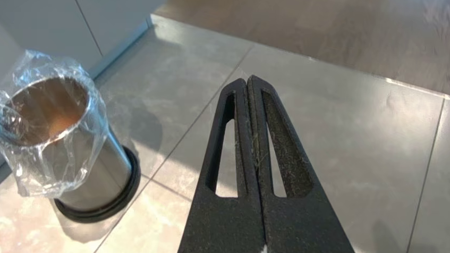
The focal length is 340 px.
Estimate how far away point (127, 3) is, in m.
1.078
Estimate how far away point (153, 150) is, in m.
0.945
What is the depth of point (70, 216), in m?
0.828
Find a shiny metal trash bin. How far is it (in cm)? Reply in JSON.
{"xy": [49, 106], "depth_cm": 77.1}
